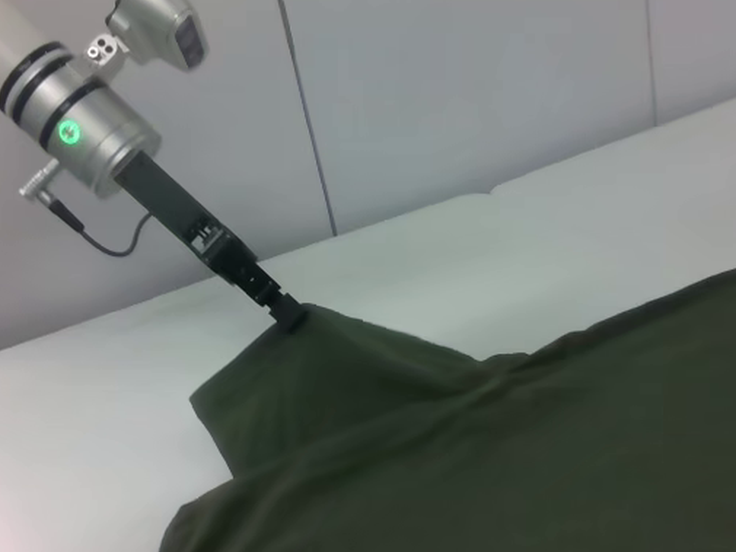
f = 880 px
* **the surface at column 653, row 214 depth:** 75.2cm.
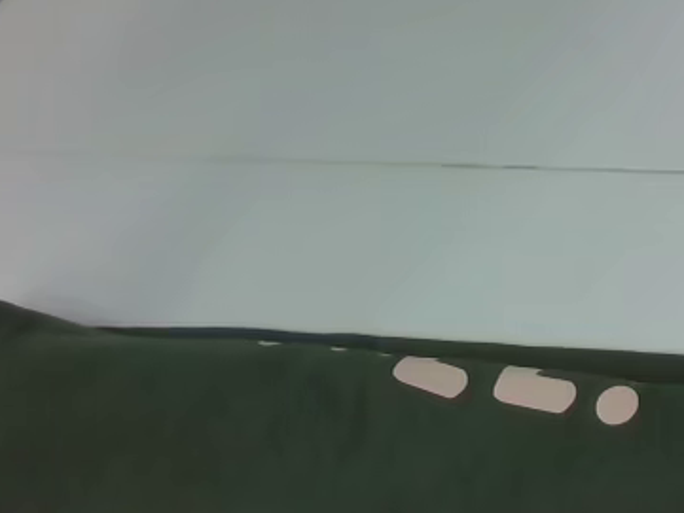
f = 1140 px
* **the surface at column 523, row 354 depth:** 39.2cm.
